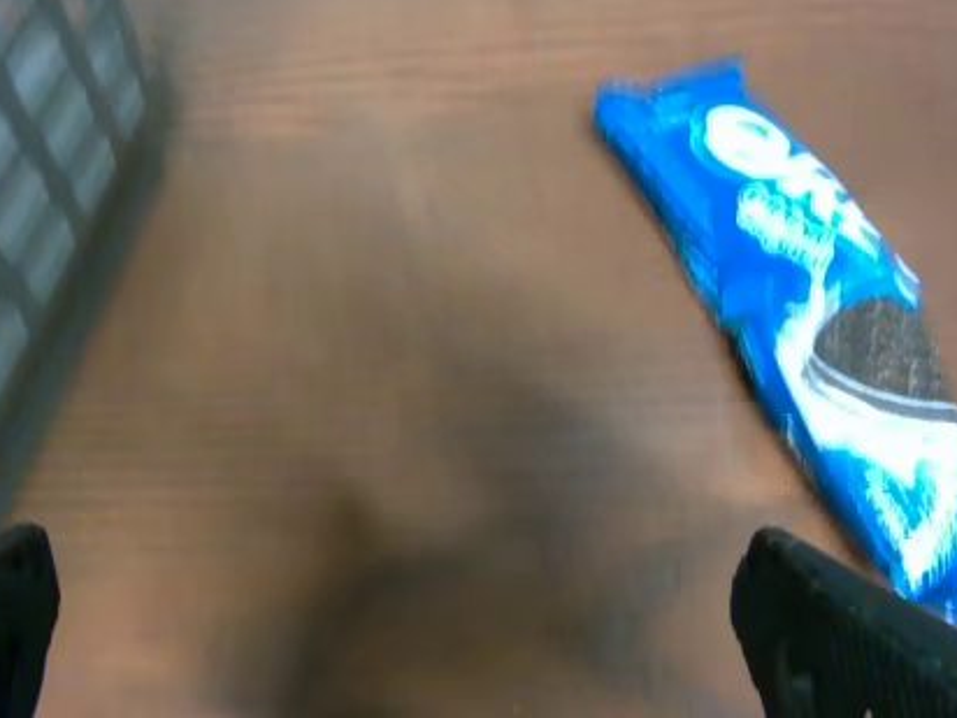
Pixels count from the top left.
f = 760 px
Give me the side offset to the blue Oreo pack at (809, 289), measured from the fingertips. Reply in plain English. 12.2 centimeters to the right.
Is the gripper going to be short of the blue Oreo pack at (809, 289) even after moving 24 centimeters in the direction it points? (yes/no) no
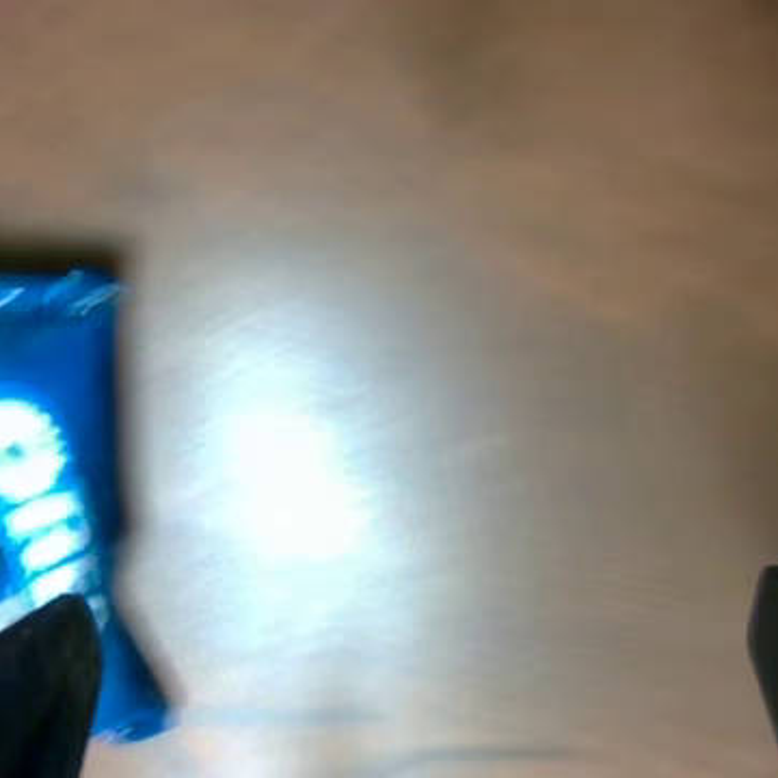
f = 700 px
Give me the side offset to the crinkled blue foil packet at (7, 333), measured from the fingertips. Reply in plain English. 11.8 centimeters to the left.
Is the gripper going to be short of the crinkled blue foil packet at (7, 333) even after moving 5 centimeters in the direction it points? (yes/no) yes
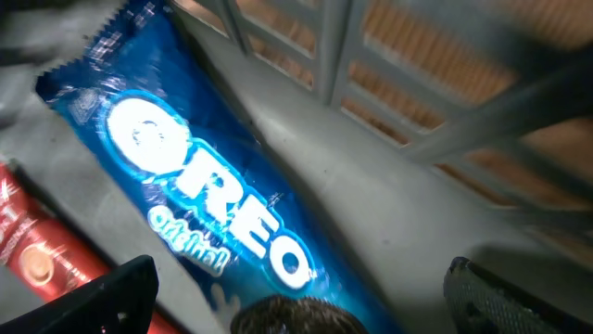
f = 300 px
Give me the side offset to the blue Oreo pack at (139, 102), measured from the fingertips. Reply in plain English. 5.4 centimeters to the left.
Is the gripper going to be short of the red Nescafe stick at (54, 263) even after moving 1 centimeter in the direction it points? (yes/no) yes
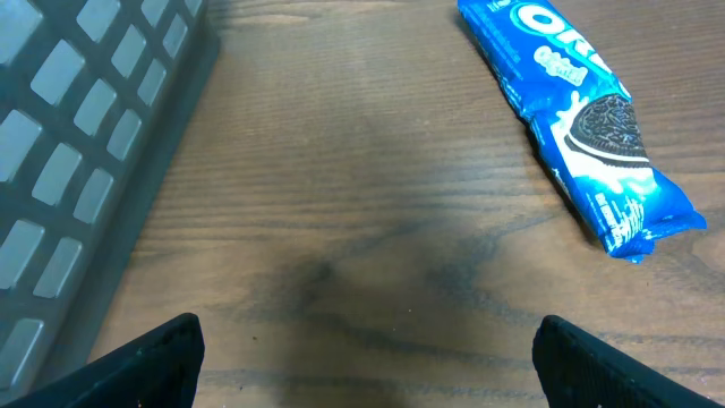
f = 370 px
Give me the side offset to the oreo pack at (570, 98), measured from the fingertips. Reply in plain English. 10.9 centimeters to the right.
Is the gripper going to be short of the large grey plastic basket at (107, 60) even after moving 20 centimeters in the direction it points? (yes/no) no
